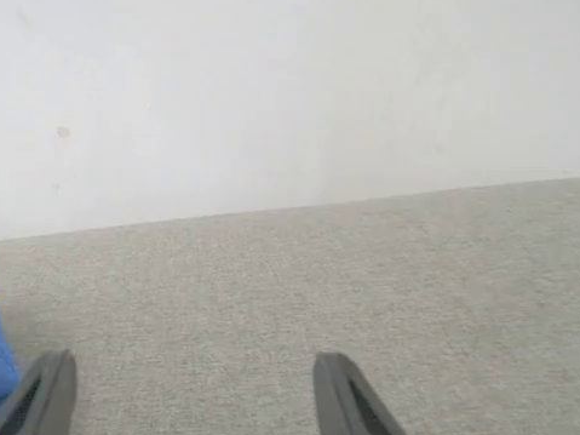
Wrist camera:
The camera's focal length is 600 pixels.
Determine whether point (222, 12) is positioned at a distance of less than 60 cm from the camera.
Yes.
